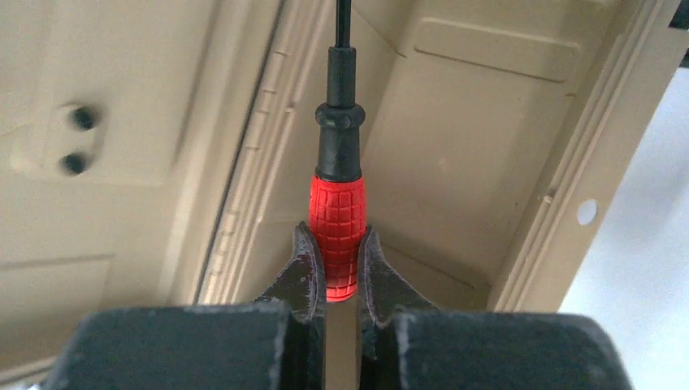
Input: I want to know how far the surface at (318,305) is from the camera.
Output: approximately 3.0 in
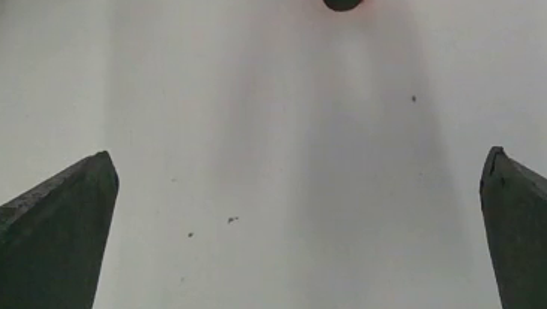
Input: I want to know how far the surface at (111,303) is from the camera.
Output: approximately 10.2 in
